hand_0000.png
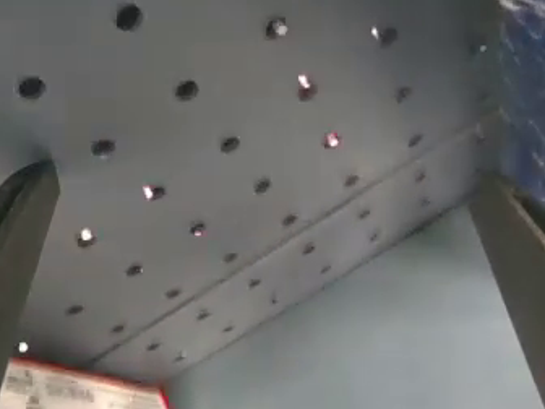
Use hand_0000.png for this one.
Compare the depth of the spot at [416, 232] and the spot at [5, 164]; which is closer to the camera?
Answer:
The spot at [5, 164].
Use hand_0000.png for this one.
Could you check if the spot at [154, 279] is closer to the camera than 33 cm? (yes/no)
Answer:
Yes.
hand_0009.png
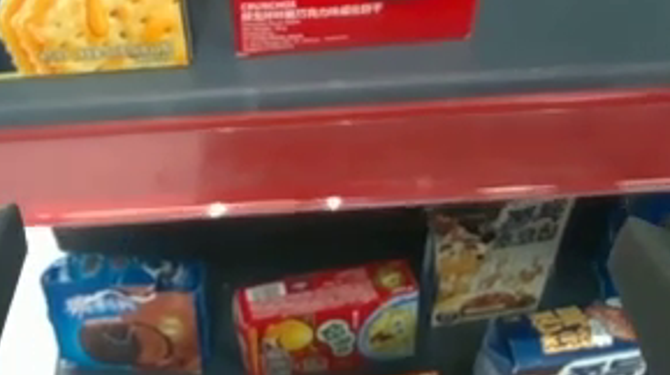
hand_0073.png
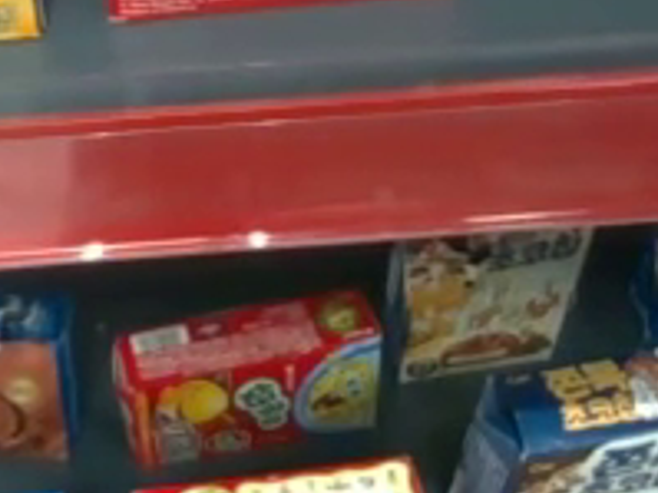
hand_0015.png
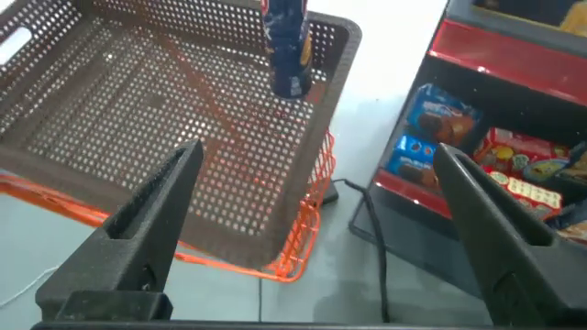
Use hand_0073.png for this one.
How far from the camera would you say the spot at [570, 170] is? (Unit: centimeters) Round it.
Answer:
31 cm.
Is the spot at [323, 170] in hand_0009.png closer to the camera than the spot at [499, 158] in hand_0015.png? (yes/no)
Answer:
Yes.
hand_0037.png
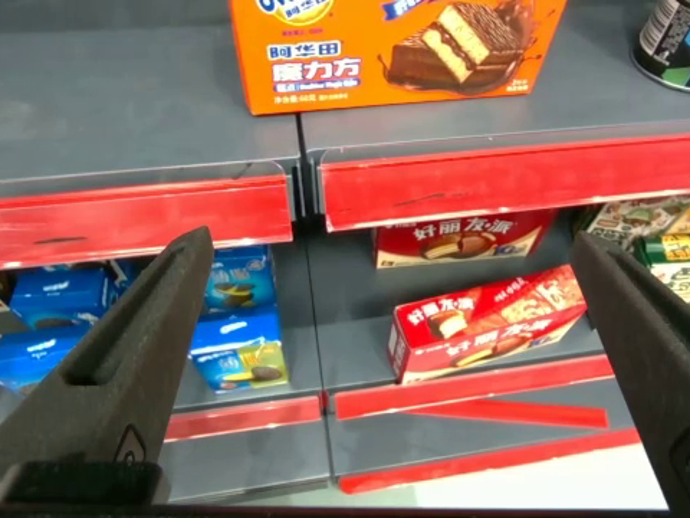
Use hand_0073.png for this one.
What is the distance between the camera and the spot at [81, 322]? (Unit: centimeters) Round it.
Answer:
62 cm.
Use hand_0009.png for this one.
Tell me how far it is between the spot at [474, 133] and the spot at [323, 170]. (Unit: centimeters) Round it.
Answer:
6 cm.
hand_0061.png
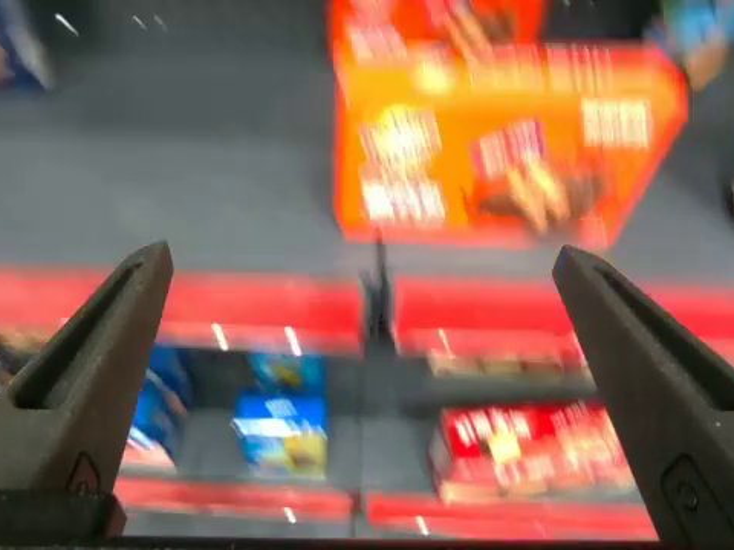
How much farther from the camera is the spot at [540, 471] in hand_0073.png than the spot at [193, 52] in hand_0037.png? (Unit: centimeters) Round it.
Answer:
19 cm.
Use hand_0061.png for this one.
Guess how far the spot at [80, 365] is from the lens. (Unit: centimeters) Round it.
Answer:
8 cm.
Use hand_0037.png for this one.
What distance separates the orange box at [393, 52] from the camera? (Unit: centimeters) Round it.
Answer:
27 cm.
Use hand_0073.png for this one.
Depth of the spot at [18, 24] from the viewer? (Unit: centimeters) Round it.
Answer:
28 cm.
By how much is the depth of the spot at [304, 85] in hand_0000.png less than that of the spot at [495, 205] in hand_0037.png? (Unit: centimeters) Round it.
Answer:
16 cm.
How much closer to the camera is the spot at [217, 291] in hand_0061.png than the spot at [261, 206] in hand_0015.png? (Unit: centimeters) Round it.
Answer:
6 cm.
